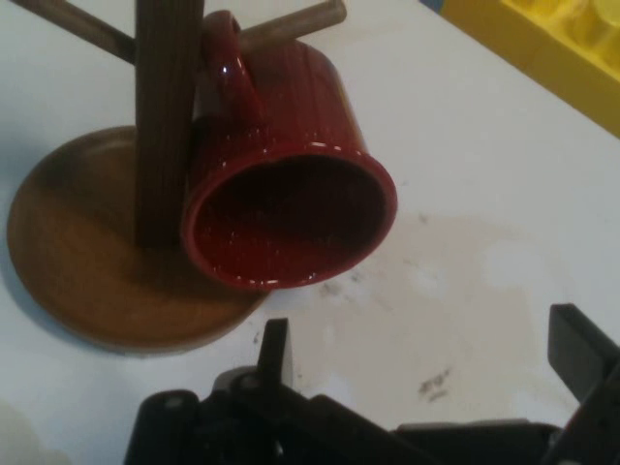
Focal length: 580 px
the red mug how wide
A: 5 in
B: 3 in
B: 3 in

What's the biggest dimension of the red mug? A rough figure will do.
5 in

